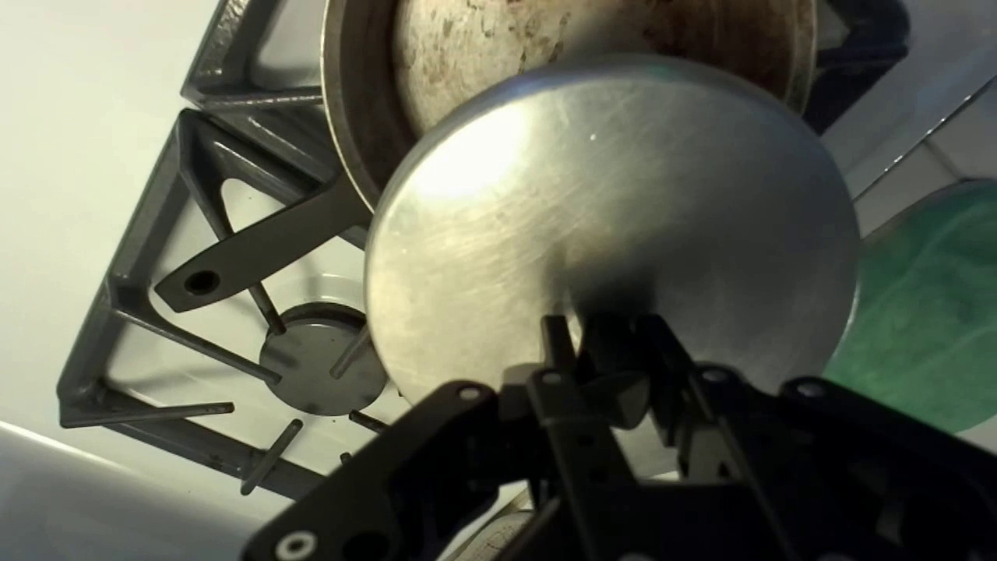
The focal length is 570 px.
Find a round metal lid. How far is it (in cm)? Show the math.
Location: (621, 188)
Edge pixels: (371, 232), (854, 219)
Size in the image = sqrt((854 - 371)^2 + (232 - 219)^2) = 483 px
True size ≈ 13.1 cm
Depth = focal length * true size / size in the image = 570 * 13.1 / 483 = 15.5 cm
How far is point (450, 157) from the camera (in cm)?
14.5
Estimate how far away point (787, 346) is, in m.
0.175
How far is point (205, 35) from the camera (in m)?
0.260
